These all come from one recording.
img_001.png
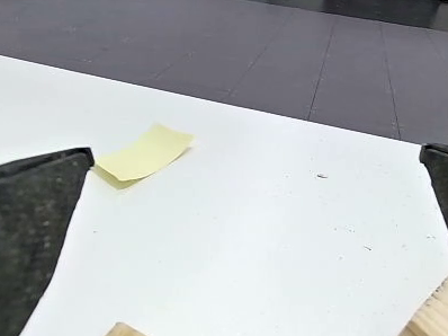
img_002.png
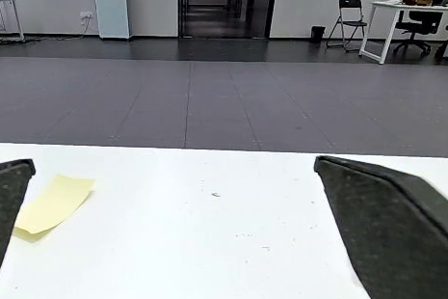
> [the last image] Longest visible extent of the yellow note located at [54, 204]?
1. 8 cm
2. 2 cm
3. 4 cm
1. 8 cm
